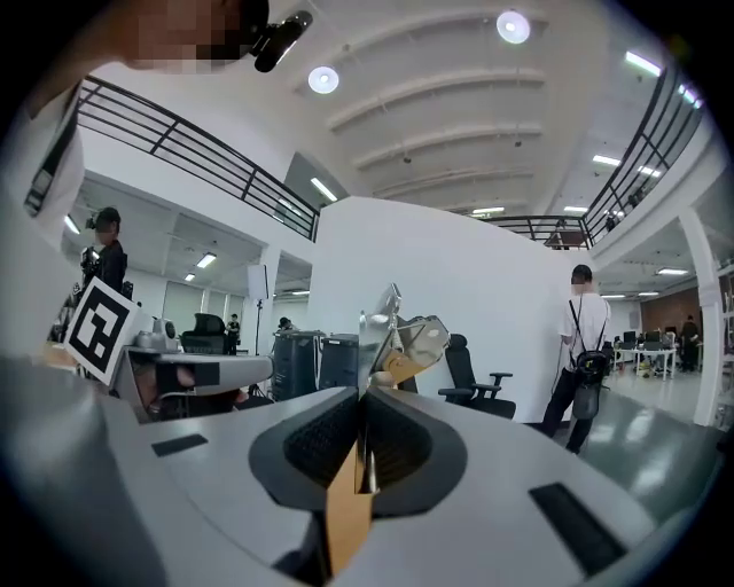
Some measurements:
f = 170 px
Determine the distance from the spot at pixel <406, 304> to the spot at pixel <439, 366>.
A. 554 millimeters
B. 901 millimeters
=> B. 901 millimeters
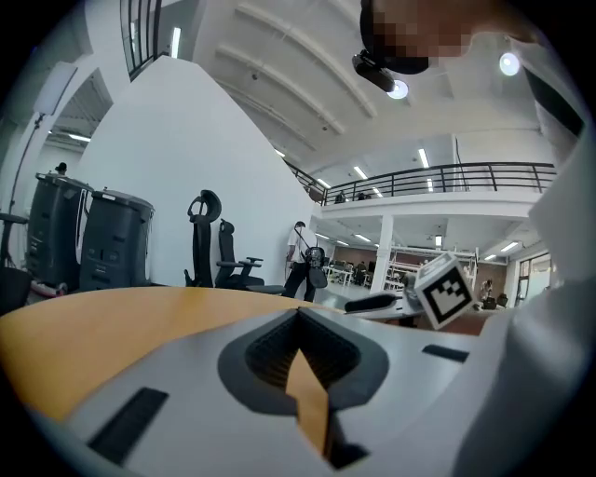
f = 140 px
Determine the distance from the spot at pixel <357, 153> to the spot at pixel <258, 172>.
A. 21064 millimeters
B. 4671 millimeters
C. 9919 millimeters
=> B. 4671 millimeters
